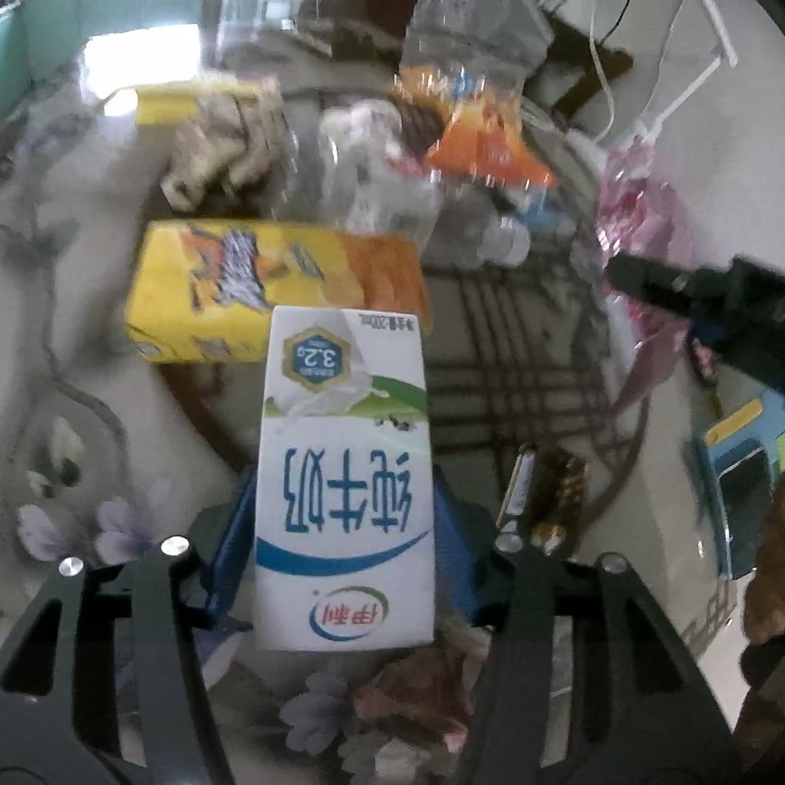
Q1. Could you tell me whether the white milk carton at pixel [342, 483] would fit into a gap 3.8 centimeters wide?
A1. No.

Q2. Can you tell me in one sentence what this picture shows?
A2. A black two-fingered gripper is around a white carton with Chinese writing, above a cluttered table with a floral pattern, a yellow box, clear plastic bottles and bags.

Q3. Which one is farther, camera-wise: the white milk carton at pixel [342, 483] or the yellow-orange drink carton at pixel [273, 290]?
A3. The yellow-orange drink carton is deeper.

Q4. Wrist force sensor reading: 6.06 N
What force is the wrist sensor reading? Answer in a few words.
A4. 6.06 N

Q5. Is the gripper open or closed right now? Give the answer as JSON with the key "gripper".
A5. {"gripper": "open"}

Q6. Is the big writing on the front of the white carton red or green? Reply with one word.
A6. Blue

